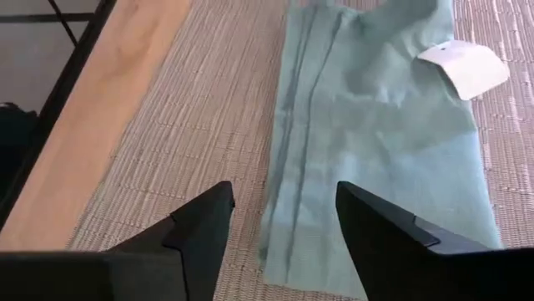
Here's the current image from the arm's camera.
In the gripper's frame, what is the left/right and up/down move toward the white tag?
125 mm right and 44 mm up.
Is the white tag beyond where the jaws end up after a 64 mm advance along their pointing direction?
Yes.
